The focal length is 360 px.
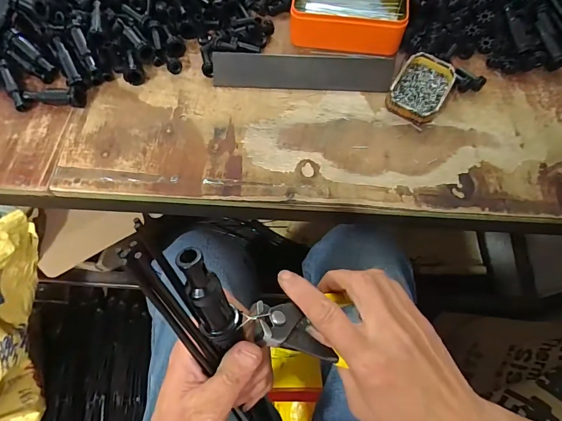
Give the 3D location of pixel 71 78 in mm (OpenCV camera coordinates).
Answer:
(-242, -153, 424)

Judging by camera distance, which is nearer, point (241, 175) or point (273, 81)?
point (241, 175)

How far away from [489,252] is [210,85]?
3.461ft

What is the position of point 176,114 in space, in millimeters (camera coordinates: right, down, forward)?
(-124, -114, 433)

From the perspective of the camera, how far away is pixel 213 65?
444 millimetres

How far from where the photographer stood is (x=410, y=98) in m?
0.430

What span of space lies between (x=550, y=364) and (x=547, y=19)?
53.7 centimetres

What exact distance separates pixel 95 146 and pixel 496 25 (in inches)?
20.23

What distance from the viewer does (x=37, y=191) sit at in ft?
1.296

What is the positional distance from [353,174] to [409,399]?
24.2cm

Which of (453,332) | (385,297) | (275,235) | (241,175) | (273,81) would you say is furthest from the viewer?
(275,235)

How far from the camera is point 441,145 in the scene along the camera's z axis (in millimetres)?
416

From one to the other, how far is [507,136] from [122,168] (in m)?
0.443

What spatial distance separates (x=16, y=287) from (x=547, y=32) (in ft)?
3.402

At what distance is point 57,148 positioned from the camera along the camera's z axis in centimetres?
41.4

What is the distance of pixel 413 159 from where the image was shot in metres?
0.409

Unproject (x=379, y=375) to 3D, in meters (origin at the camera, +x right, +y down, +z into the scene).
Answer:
(0.059, 0.099, 0.215)

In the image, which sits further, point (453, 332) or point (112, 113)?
point (453, 332)

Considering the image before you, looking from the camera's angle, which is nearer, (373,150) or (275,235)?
(373,150)

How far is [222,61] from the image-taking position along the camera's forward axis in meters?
0.441

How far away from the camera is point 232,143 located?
417 millimetres

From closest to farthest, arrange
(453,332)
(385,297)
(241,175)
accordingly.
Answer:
(385,297)
(241,175)
(453,332)

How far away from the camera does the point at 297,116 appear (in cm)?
43.3
